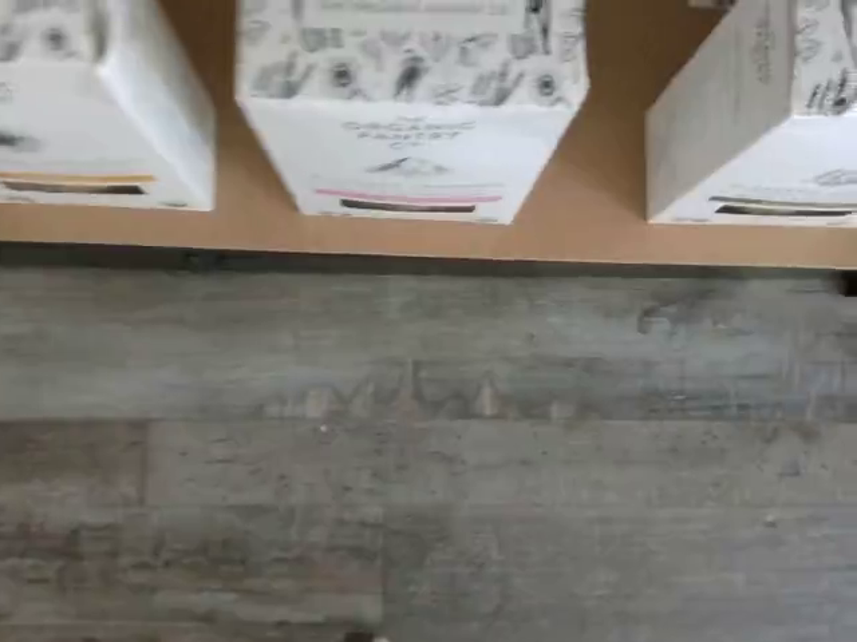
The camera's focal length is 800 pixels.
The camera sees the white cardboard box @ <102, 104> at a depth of 31 cm.
